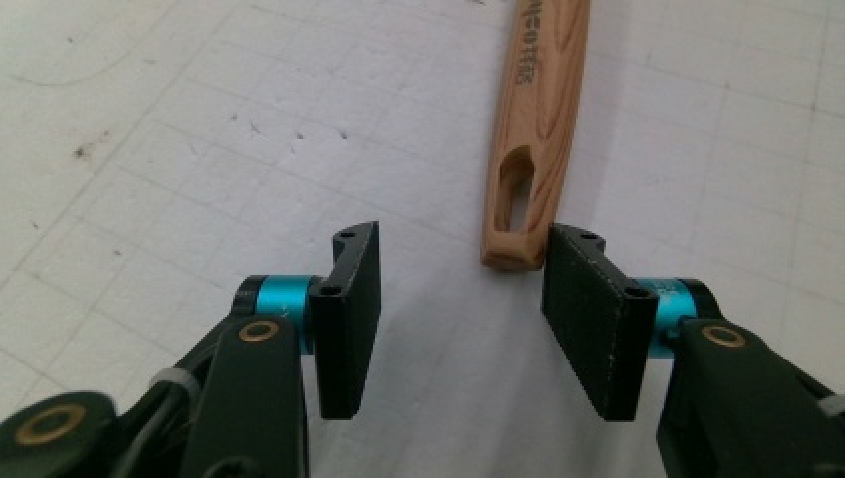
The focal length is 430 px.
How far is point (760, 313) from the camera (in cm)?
10.6
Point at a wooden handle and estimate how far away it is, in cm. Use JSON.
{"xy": [545, 66], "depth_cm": 11.9}
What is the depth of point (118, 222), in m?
0.13
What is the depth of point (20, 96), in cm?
15.7
